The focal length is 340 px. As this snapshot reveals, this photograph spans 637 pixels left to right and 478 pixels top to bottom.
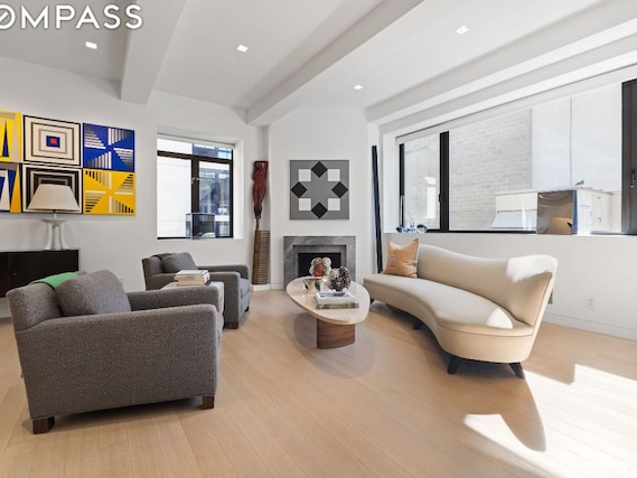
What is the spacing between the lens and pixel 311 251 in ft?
18.6

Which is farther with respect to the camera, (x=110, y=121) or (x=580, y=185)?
(x=110, y=121)

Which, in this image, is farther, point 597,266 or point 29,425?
point 597,266

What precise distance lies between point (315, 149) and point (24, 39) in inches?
148

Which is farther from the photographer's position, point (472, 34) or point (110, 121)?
point (110, 121)

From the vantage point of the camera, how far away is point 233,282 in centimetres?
336

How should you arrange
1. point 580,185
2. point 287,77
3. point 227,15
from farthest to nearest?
point 287,77 > point 580,185 > point 227,15

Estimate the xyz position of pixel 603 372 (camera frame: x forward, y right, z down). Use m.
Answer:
(2.43, 2.04, 0.95)

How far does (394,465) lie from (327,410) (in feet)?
1.71

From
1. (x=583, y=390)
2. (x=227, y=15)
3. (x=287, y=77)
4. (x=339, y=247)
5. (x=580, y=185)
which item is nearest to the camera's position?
(x=583, y=390)

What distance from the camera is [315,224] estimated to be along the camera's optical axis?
5.70m

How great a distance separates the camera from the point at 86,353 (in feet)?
5.58

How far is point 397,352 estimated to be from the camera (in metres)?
2.83

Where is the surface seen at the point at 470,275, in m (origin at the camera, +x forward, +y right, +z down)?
(3.39, 1.51, 0.37)

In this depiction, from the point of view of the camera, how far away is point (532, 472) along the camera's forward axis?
1430 mm

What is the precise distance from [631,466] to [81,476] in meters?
2.34

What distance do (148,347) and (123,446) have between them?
0.45 m

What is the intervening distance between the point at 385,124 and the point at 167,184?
3.74 m

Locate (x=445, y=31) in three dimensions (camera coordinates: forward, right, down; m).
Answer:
(3.35, 1.25, -2.04)

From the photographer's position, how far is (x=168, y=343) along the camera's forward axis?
1830 millimetres

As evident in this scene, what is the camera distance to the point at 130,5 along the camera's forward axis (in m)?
2.90

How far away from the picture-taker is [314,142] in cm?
569

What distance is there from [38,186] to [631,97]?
648 centimetres
